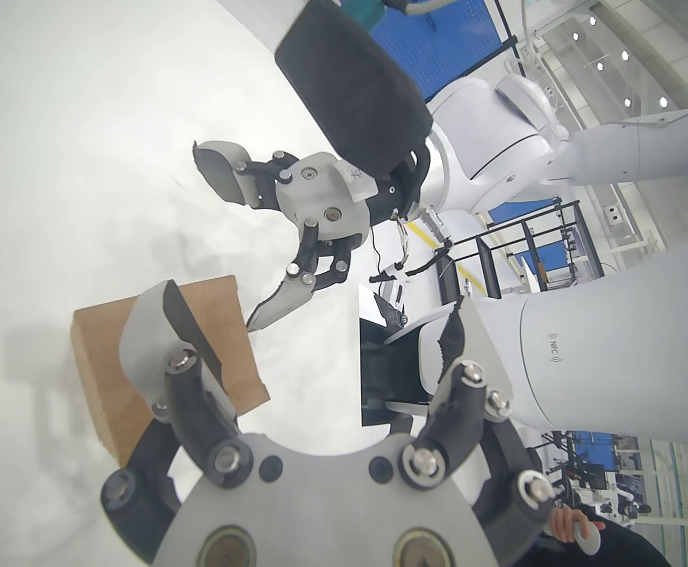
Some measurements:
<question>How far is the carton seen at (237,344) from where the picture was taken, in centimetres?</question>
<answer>14.8 cm</answer>
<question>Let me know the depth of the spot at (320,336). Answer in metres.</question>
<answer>0.352 m</answer>
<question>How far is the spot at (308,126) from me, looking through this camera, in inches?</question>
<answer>17.8 in</answer>
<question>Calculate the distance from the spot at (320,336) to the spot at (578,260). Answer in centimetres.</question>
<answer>501.4 cm</answer>
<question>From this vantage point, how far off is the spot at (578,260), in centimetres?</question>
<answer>364.3 cm</answer>
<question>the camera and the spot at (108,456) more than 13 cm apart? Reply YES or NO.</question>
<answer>YES</answer>
